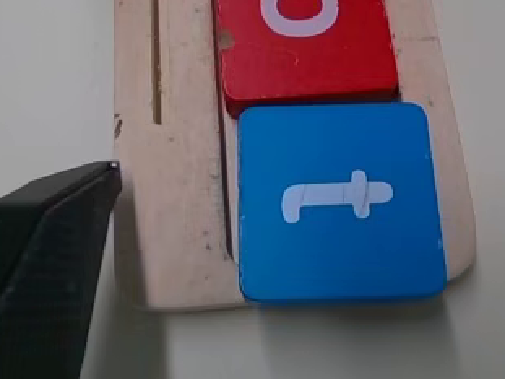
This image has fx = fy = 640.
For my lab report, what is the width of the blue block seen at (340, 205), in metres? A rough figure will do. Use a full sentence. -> To fit around the blue block seen at (340, 205), the fingers should spread 0.03 m.
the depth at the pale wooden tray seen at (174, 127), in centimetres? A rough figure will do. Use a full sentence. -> The distance between the lens and the pale wooden tray seen at (174, 127) is 12 cm.
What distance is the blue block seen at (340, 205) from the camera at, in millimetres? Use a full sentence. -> The distance from the camera to the blue block seen at (340, 205) is 105 mm.
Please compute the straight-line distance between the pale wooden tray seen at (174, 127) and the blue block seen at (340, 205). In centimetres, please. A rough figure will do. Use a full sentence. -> The distance from the pale wooden tray seen at (174, 127) to the blue block seen at (340, 205) is 3 cm.
